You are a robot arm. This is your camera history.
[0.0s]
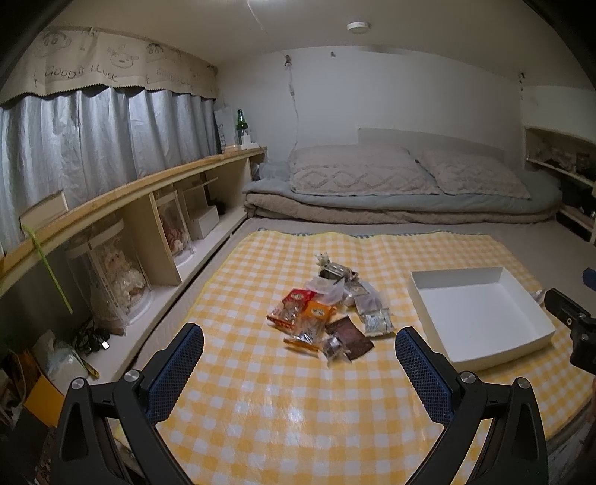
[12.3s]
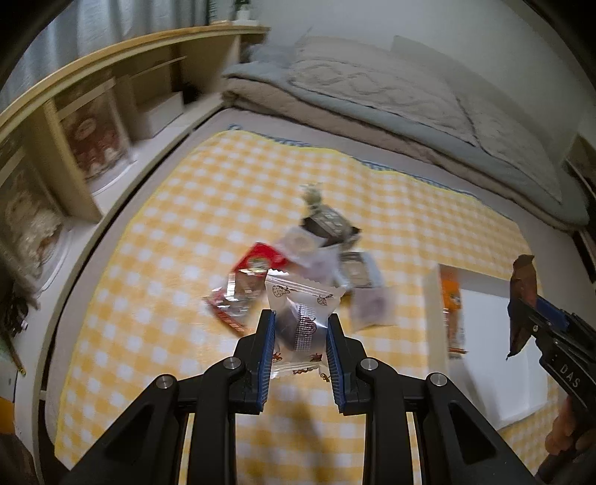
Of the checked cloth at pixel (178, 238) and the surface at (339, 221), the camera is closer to the checked cloth at pixel (178, 238).
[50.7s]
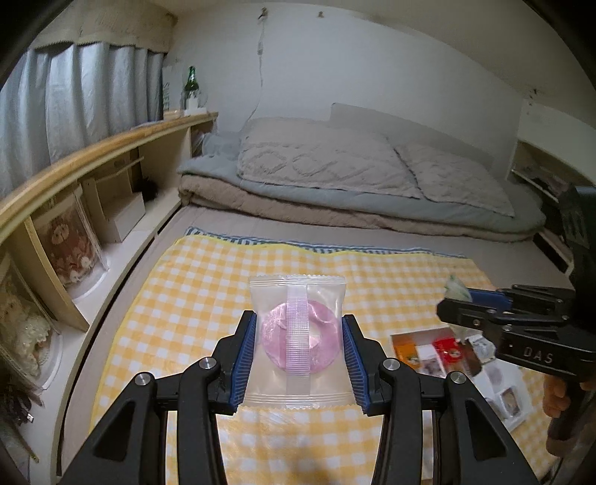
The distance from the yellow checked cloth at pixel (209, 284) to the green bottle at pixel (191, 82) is 37.2 in.
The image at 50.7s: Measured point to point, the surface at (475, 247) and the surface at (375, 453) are 33.8 in apart.
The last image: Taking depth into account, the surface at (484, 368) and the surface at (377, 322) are 10.5 in apart.
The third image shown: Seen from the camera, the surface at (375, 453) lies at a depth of 9.2 in.
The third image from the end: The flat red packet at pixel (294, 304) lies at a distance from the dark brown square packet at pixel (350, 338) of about 5.2 in.
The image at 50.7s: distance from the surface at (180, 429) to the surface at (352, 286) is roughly 19.7 in
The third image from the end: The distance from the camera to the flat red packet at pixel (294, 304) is 18.6 in.
